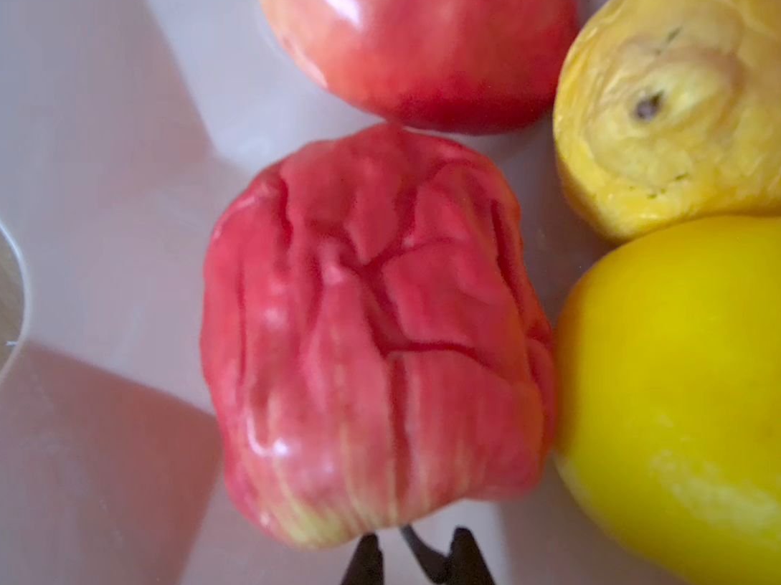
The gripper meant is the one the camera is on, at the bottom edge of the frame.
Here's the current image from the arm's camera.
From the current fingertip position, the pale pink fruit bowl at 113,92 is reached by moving 7.6 cm left, 7.4 cm up and 6.2 cm forward.
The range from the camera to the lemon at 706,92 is 7.4 cm.
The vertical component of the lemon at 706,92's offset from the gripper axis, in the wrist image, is 7.9 cm up.
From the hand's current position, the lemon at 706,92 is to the right.
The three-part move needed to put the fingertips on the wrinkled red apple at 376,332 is 0.6 cm left, 5.1 cm up and 0.3 cm back.
